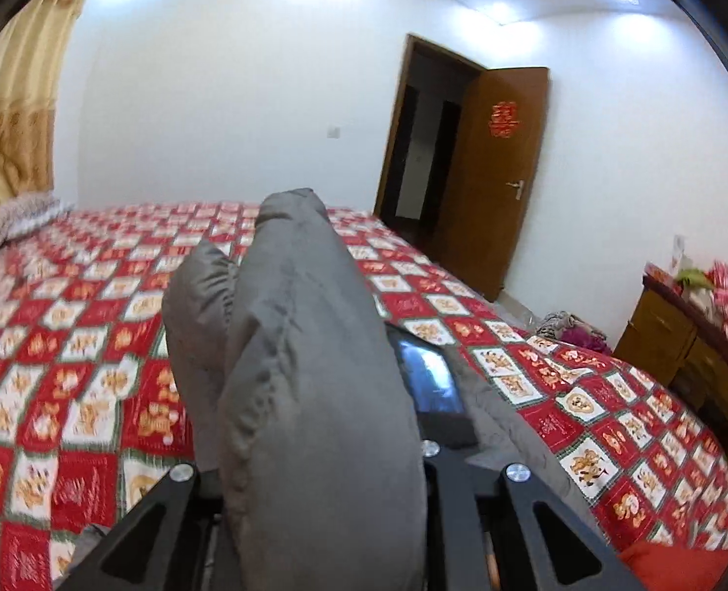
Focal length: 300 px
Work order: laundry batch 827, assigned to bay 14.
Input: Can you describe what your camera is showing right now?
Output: A piece of grey fabric is bunched up near black gripper parts above a bed with a red and white checked cover, in a white-walled room with an open brown door.
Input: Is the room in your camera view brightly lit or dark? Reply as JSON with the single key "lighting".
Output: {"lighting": "bright"}
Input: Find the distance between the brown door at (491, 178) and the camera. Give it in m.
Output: About 2.14 m.
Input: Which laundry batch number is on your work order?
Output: The work order is for laundry batch 827.
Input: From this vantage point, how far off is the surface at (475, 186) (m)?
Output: About 2.32 m.
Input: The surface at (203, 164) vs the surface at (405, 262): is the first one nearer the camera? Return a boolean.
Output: False
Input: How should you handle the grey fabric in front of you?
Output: Grip firmly, lift slowly, avoid snagging.
